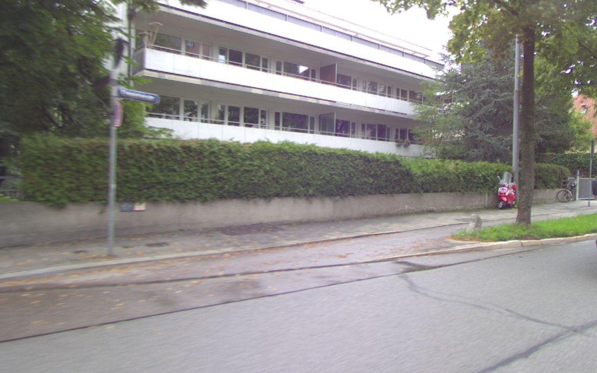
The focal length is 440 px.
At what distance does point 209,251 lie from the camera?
8336mm

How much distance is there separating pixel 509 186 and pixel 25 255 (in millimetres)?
19100

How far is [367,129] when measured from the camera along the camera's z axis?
28.7 meters

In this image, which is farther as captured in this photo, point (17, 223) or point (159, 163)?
point (159, 163)

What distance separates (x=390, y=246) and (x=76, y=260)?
19.5 ft

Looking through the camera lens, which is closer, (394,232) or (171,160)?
(171,160)

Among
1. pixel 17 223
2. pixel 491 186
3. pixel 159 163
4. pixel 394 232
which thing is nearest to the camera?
pixel 17 223

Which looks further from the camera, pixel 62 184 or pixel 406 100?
pixel 406 100

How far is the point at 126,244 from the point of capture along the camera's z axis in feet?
28.3

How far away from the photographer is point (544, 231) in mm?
11298

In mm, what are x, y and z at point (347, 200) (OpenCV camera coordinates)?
(1552, 424, 13791)

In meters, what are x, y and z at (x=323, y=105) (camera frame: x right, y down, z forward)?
(1.43, -4.50, 25.22)

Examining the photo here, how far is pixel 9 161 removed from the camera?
836cm

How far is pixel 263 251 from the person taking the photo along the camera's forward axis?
8.71m

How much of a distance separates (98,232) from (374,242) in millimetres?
5850

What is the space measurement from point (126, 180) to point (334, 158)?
237 inches

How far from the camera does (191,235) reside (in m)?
9.82

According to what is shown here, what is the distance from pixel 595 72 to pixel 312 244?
16.0 m

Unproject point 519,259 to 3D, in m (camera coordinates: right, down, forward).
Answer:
(4.30, 1.36, 8.38)

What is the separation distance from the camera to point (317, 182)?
12.8 m

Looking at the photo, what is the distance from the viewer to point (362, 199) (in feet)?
46.7

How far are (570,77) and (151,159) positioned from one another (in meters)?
19.8

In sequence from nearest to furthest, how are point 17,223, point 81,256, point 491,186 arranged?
point 81,256
point 17,223
point 491,186
